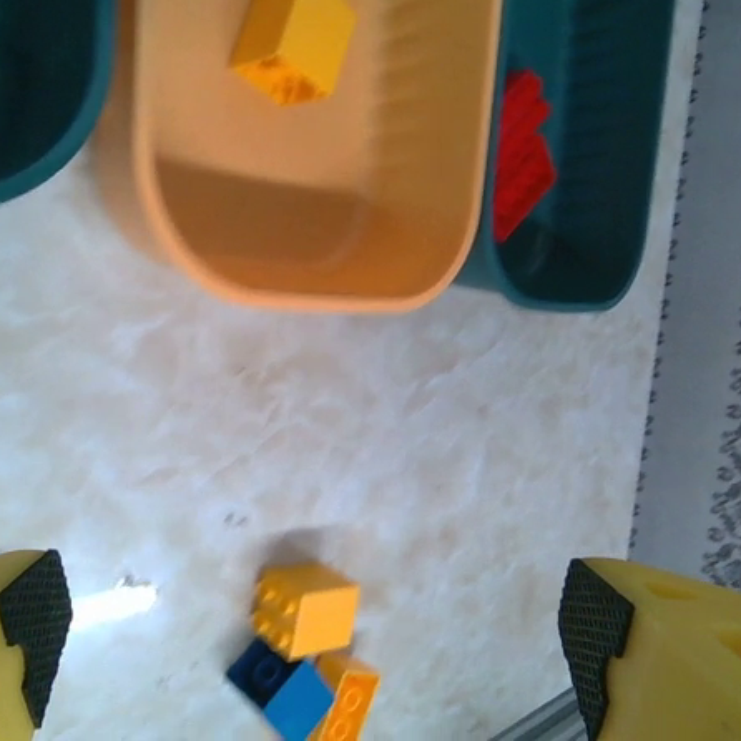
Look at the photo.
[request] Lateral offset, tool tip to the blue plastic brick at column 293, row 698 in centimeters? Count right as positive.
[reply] -1.0
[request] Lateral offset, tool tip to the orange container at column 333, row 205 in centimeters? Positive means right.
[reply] 0.9
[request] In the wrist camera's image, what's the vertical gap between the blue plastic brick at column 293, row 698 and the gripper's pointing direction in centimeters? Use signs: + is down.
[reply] 21.1
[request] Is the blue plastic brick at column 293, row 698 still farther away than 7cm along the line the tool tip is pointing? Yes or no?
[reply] Yes
